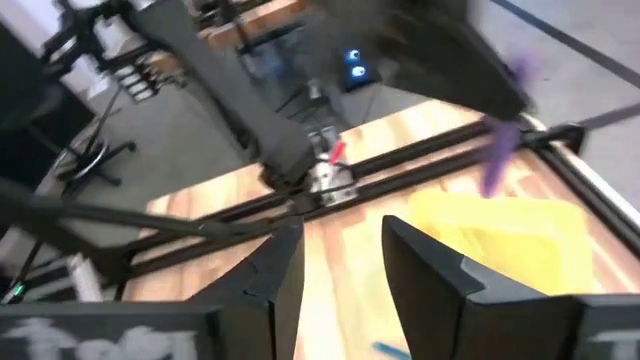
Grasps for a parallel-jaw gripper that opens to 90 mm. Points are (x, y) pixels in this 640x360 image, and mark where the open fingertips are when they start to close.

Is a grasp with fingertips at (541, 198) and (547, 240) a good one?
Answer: No

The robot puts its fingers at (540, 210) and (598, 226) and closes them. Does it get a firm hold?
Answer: Yes

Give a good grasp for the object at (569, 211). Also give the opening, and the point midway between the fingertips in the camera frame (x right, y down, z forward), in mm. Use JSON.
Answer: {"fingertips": [[539, 210], [598, 223]], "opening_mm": 57, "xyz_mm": [299, 47, 384]}

